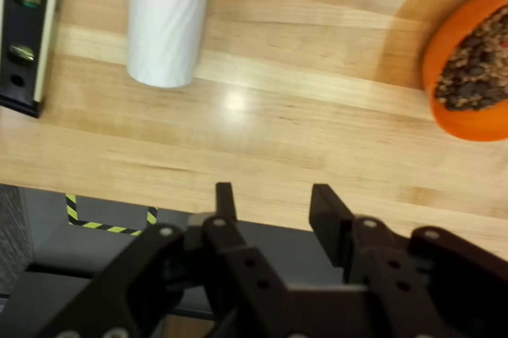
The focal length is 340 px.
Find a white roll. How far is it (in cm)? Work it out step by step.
Position in the image: (164, 20)
Edges: (128, 42), (199, 44)
Apparent span = sqrt((199 - 128)**2 + (44 - 42)**2) = 71 px
True span ~ 5.0 cm
Depth = focal length * true span / apparent span = 340 * 5.0 / 71 = 23.9 cm
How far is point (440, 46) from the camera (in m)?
0.247
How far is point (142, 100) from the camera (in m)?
0.325
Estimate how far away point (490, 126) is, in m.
0.281
